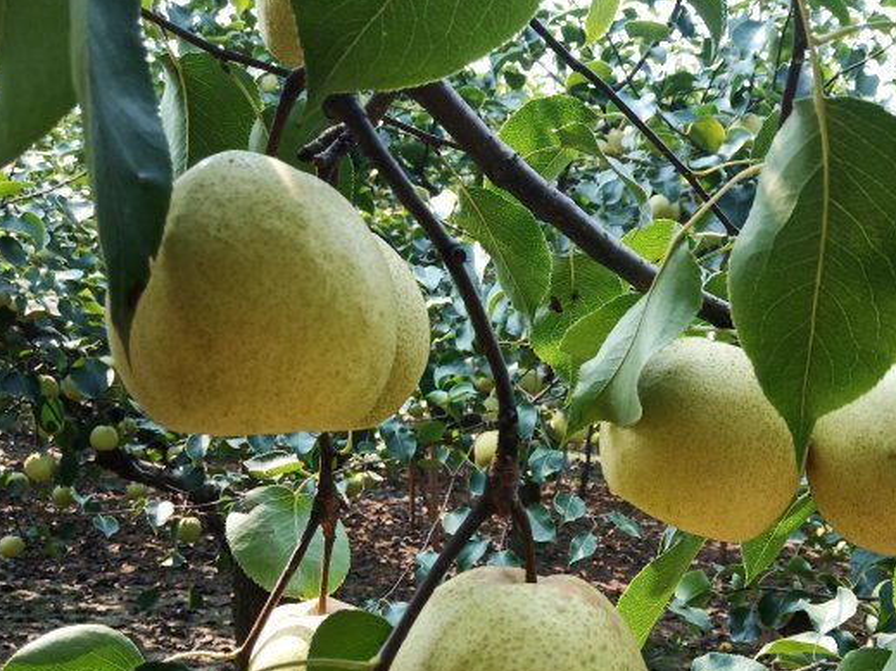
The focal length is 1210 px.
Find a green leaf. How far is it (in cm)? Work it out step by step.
Position in the image: (838, 257)
Edge pixels: (800, 454), (876, 106)
Size in the image = √((876 - 800)² + (454 - 106)²) = 356 px
True size ≈ 9.9 cm
Depth = focal length × true size / size in the image = 1210 × 9.9 / 356 = 33.6 cm
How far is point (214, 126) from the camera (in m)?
0.443
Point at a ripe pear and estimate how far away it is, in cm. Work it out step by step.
Position in the image: (259, 307)
Edge pixels: (246, 432), (277, 159)
Size in the image = √((277 - 246)² + (432 - 159)²) = 275 px
True size ≈ 7.8 cm
Depth = focal length × true size / size in the image = 1210 × 7.8 / 275 = 34.3 cm
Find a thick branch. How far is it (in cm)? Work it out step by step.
Position in the image: (546, 195)
Edge pixels: (411, 92), (729, 326)
Size in the image = √((729 - 411)² + (326 - 92)²) = 395 px
True size ≈ 14.5 cm
Depth = focal length × true size / size in the image = 1210 × 14.5 / 395 = 44.4 cm
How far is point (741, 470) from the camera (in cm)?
41.5
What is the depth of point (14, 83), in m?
0.269
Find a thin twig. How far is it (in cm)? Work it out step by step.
Position in the image: (630, 118)
Edge pixels: (534, 19), (738, 233)
Size in the image = √((738 - 534)² + (233 - 19)²) = 296 px
True size ≈ 13.8 cm
Depth = focal length × true size / size in the image = 1210 × 13.8 / 296 = 56.4 cm
